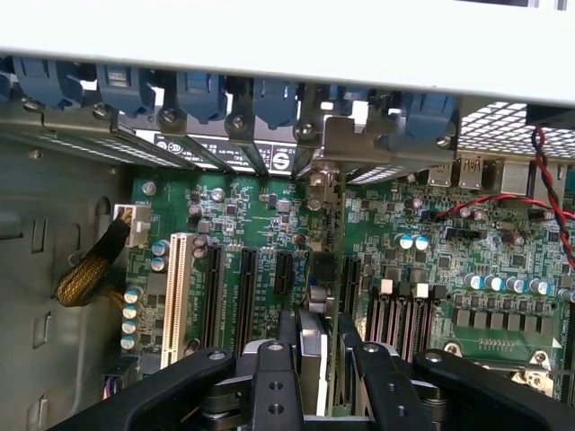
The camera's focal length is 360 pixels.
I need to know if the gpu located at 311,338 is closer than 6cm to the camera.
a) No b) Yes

a

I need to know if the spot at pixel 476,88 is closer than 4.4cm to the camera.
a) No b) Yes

a

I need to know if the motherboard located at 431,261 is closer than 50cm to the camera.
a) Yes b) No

a

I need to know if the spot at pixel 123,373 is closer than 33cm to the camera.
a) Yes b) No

a

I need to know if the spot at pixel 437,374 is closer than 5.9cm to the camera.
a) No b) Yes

a

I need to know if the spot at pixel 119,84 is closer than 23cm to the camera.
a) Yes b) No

a

